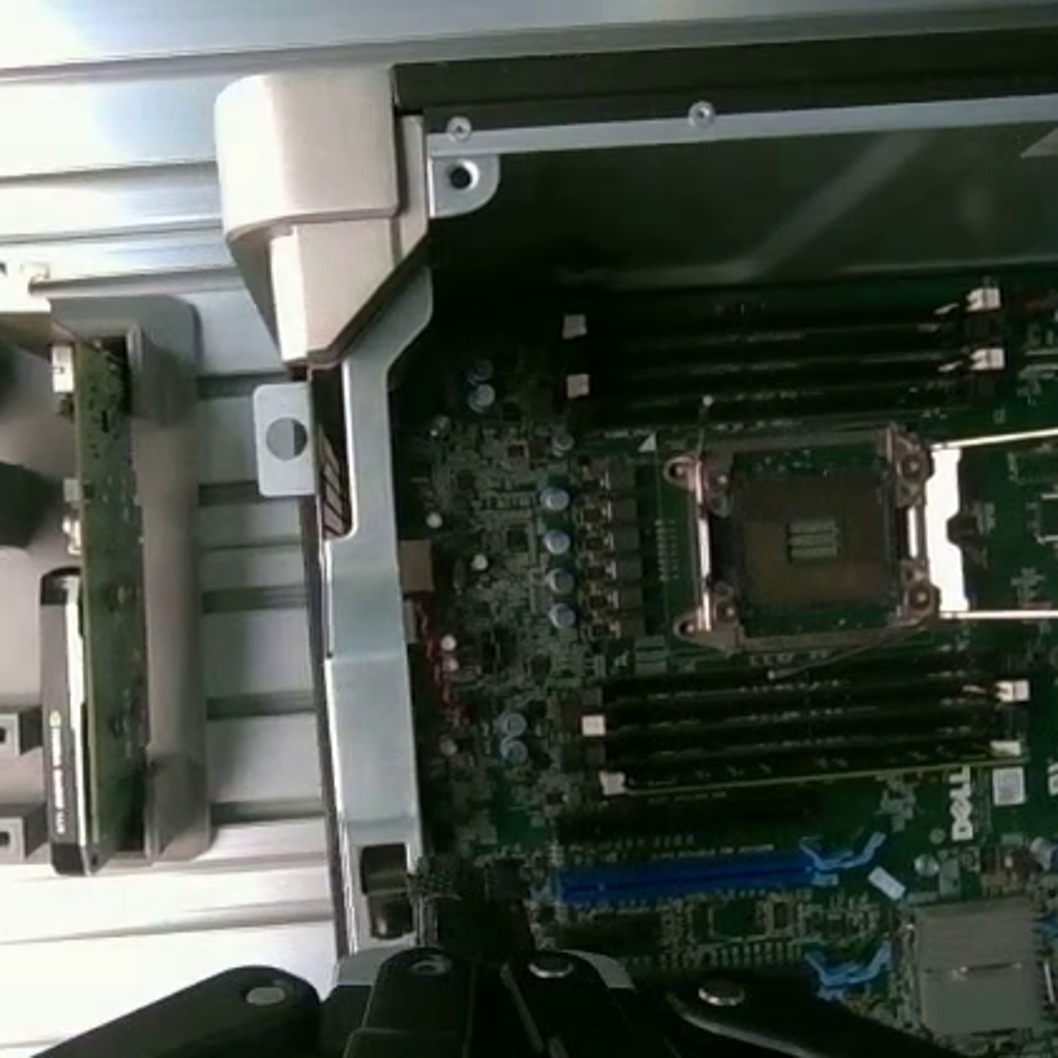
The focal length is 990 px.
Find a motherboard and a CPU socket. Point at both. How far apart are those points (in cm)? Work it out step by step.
Motherboard: pixel (805, 599), depth ≈ 35.2 cm
CPU socket: pixel (805, 529), depth ≈ 35.1 cm
Offset in the image plane ≈ 2.5 cm
Depth offset = 35.2 − 35.1 = 0.1 cm
Distance = √(offset in the image plane² + depth offset²) = √(2.5² + 0.1²) = 2.5 cm
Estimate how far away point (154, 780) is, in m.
0.33
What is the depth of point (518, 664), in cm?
35.3
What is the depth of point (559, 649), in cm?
35.3
